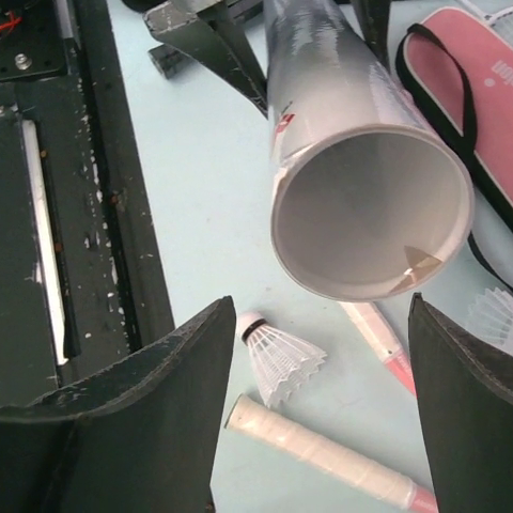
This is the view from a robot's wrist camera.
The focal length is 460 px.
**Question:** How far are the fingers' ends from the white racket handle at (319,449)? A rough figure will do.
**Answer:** 26 cm

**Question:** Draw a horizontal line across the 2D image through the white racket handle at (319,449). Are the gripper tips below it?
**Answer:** no

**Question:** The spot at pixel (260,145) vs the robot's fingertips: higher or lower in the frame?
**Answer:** higher

